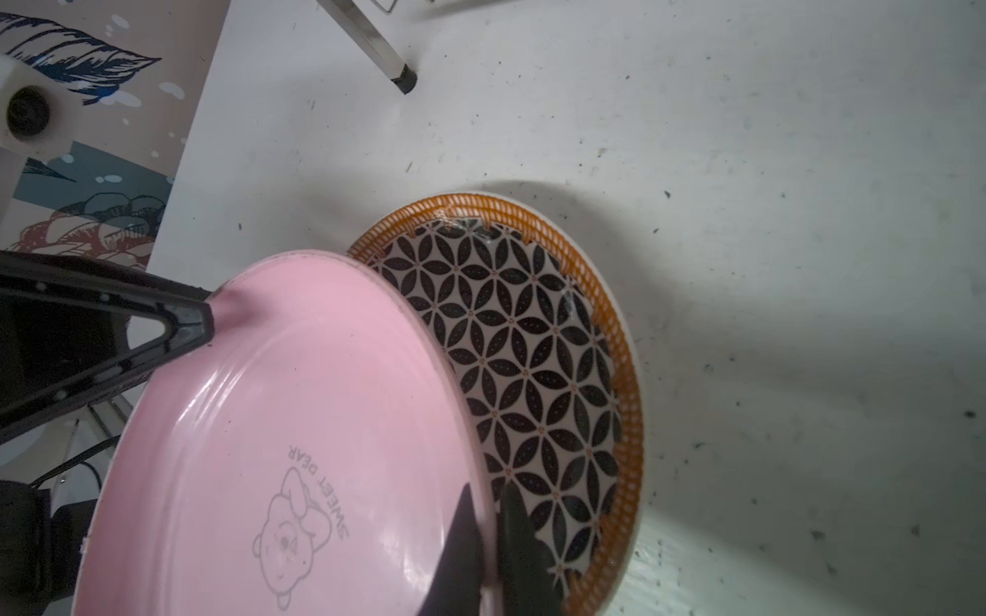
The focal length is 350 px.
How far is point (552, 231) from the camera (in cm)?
14.4
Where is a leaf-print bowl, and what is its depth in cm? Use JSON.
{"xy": [508, 293], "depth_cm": 18.3}
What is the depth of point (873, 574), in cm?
11.2
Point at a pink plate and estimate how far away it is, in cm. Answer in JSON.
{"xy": [296, 460], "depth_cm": 14.2}
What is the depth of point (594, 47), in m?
0.20
